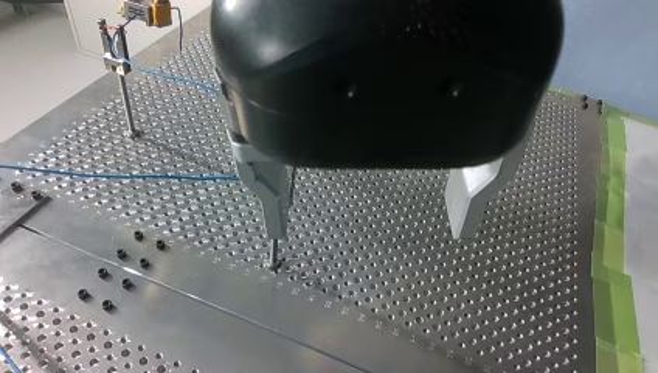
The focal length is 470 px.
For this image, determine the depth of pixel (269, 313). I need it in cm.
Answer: 51.0 cm
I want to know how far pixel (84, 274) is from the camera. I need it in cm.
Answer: 51.4 cm
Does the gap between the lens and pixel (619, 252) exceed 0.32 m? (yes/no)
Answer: yes
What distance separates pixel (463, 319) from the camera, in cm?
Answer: 53.6 cm
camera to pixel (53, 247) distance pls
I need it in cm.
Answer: 53.4 cm
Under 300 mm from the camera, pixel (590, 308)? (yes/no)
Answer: no
